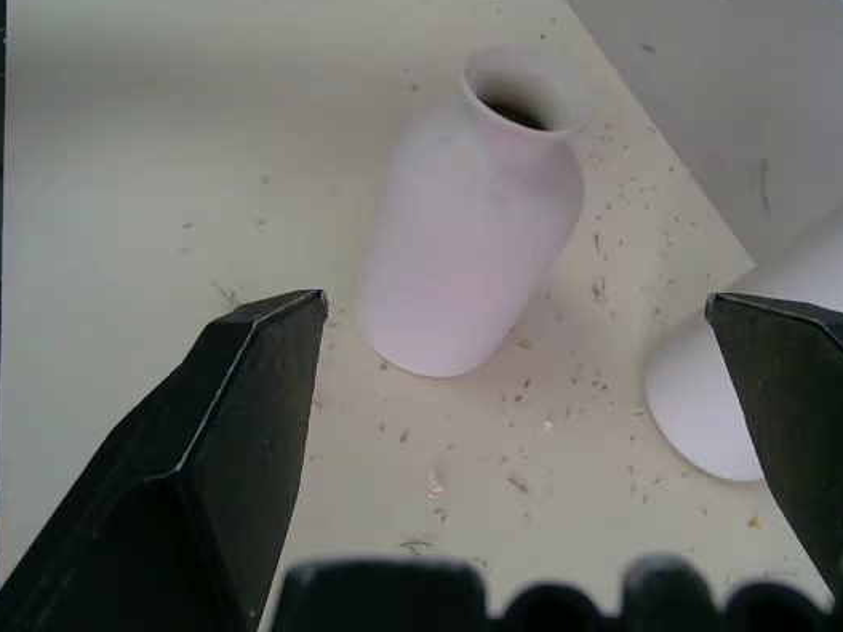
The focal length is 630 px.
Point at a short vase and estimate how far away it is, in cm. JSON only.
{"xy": [469, 216], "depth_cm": 21.8}
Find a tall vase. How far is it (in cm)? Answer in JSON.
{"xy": [829, 284], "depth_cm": 23.0}
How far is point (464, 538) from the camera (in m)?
0.259
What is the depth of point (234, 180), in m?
0.331
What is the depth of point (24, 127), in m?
0.312
